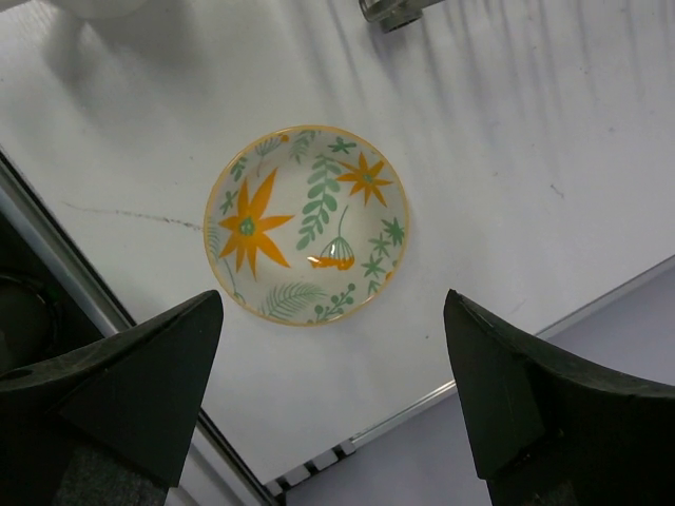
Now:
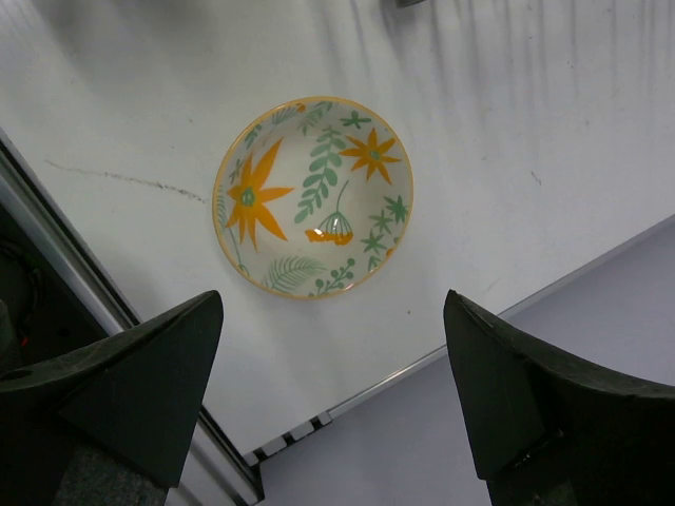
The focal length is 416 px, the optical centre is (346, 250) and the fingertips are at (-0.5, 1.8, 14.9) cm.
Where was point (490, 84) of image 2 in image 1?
[495, 99]
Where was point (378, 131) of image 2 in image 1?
[365, 155]
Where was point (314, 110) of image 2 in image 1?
[299, 139]
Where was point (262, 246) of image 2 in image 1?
[262, 273]
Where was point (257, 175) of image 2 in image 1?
[255, 205]
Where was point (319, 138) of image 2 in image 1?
[313, 165]
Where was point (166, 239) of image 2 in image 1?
[174, 271]
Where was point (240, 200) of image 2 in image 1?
[239, 230]
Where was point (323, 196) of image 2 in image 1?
[324, 222]
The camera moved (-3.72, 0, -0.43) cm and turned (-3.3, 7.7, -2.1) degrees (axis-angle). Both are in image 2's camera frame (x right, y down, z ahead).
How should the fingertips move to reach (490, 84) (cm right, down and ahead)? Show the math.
Match in image 1: (495, 99)
Lens distortion: small
Corrected for the turn = (495, 99) rotated by (3.3, -7.7, 2.1) degrees = (443, 82)
Disparity in x = 443 − 490 = -47 px
Pixels from centre = 443 − 346 = 97 px
Depth = (focal length × move right − pixels from centre × move ahead) / disparity = (416 × (-3.72) − 97 × (-0.43)) / (-47) = (-1547.52 − (-41.71)) / (-47) = -1505.81 / (-47) = 32.0 cm
Right of the camera = (x − centre x) × depth / focal length = (490 − 346) × 32.0 / 416 = 11.1 cm
Down from the camera = (y − centre y) × depth / focal length = (84 − 250) × 32.0 / 416 = -12.8 cm
Offset = (right, down, depth) − fingertips = (11.1, -12.8, 32.0) − (-0.5, 1.8, 14.9) = (11.6, -14.6, 17.1) cm
Would the fingertips close on that exact spot? no
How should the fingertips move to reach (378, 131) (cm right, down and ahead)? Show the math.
Match in image 1: (365, 155)
Lens distortion: small
Corrected for the turn = (365, 155) rotated by (3.3, -7.7, 2.1) degrees = (313, 129)
Disparity in x = 313 − 378 = -65 px
Pixels from centre = 313 − 346 = -33 px
Depth = (focal length × move right − pixels from centre × move ahead) / disparity = (416 × (-3.72) − (-33) × (-0.43)) / (-65) = (-1547.52 − 14.19) / (-65) = -1561.71 / (-65) = 24.0 cm
Right of the camera = (x − centre x) × depth / focal length = (378 − 346) × 24.0 / 416 = 1.8 cm
Down from the camera = (y − centre y) × depth / focal length = (131 − 250) × 24.0 / 416 = -6.9 cm
Offset = (right, down, depth) − fingertips = (1.8, -6.9, 24.0) − (-0.5, 1.8, 14.9) = (2.3, -8.7, 9.1) cm
Would the fingertips close on that exact spot? no
